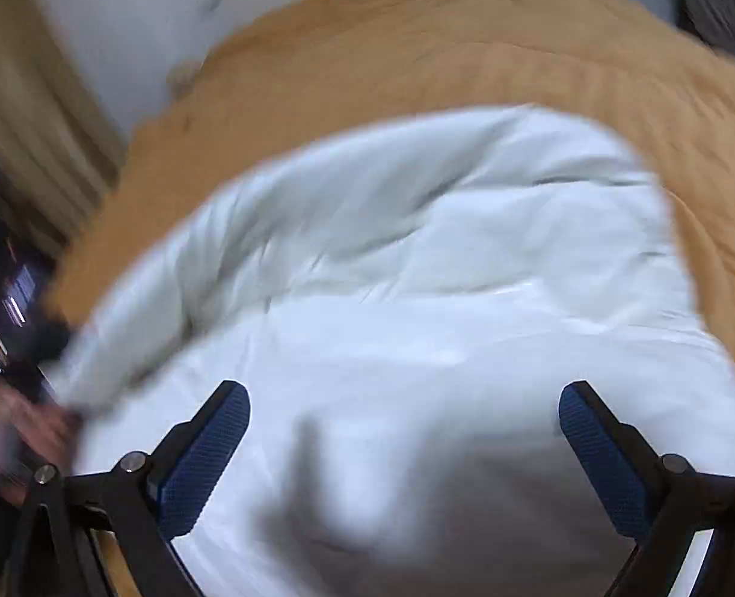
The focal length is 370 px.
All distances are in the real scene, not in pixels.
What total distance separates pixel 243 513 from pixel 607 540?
0.800 feet

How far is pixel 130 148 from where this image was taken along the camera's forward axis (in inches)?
33.23

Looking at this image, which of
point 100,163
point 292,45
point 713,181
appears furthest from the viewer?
point 100,163

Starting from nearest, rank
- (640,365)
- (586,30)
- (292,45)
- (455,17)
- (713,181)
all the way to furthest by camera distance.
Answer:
(640,365), (713,181), (586,30), (455,17), (292,45)

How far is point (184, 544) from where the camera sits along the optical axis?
8.74 inches

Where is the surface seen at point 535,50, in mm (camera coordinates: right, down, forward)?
(299, -457, 516)

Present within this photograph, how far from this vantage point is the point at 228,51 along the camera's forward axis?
1076mm

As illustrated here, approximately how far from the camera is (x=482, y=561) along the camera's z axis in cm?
16.6

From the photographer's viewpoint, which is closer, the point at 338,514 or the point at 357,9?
the point at 338,514

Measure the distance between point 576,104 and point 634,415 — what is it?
1.351ft

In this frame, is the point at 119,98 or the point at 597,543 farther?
the point at 119,98

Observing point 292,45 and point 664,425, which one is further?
point 292,45

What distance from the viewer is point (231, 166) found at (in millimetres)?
590

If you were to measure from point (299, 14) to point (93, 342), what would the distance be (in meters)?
1.29

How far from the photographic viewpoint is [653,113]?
0.32 meters

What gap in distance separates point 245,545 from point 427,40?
35.40 inches

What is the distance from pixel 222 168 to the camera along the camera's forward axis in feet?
1.96

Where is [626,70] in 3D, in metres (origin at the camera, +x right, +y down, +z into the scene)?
(0.410, -0.367, 0.402)

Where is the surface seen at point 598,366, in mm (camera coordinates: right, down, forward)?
(142, 45, 195)

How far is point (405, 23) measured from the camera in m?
0.79

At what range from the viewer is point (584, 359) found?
20.2 centimetres

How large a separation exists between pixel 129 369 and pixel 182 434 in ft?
1.16

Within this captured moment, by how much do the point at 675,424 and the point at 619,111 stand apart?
1.306ft
